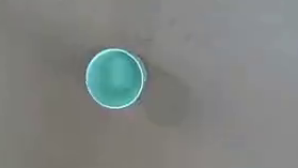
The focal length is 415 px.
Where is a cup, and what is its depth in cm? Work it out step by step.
Location: (114, 77)
Opposite edges: (87, 65), (141, 91)
Size in the image = sqrt((141 - 87)**2 + (91 - 65)**2) = 60 px
Physical size ~ 8.3 cm
Depth = focal length * physical size / size in the image = 415 * 8.3 / 60 = 57.4 cm
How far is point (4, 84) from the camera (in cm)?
65.6
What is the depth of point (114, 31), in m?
0.622
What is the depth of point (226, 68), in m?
0.586
